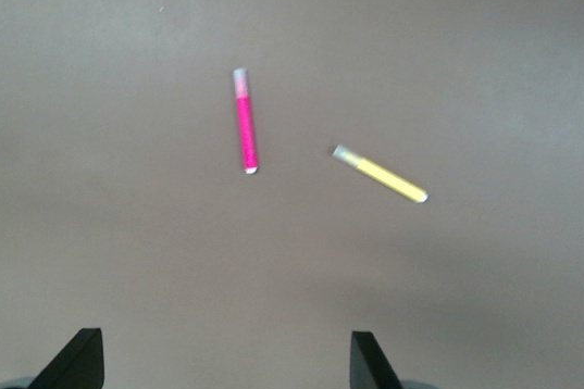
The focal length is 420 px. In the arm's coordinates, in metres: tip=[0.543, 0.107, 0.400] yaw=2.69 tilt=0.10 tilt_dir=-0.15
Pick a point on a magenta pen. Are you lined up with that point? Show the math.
Magenta pen: pixel (247, 121)
Going straight down, the gripper lands at: (276, 189)
Gap right in the picture ~ -0.037 m
Gap up in the picture ~ 0.090 m
Picture right, in the arm's axes = (cos(yaw), sin(yaw)) = (cos(2.69), sin(2.69)) = (-0.900, 0.436)
Picture up, in the arm's axes = (-sin(yaw), cos(yaw)) = (-0.436, -0.900)
Move = gap right * picture right + gap up * picture up = -0.037 * (-0.900, 0.436) + 0.090 * (-0.436, -0.900) = (-0.006, -0.097) m
Goal = tip + move = (0.543, 0.107) + (-0.006, -0.097) = (0.537, 0.010) m
Length of the move = sqrt((-0.006)**2 + (-0.097)**2) = 0.097 m
Lined up (within 0.02 m)? 0.097 >= 0.02, so no
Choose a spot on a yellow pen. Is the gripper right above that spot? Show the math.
Yellow pen: pixel (381, 174)
Going straight down, the gripper lands at: (276, 189)
Gap right in the picture ~ 0.136 m
Gap up in the picture ~ 0.020 m
Picture right, in the arm's axes = (cos(yaw), sin(yaw)) = (cos(2.69), sin(2.69)) = (-0.900, 0.436)
Picture up, in the arm's axes = (-sin(yaw), cos(yaw)) = (-0.436, -0.900)
Move = gap right * picture right + gap up * picture up = 0.136 * (-0.900, 0.436) + 0.020 * (-0.436, -0.900) = (-0.131, 0.041) m
Goal = tip + move = (0.543, 0.107) + (-0.131, 0.041) = (0.412, 0.148) m
Length of the move = sqrt((-0.131)**2 + 0.041**2) = 0.137 m
Lined up (within 0.02 m)? 0.137 >= 0.02, so no
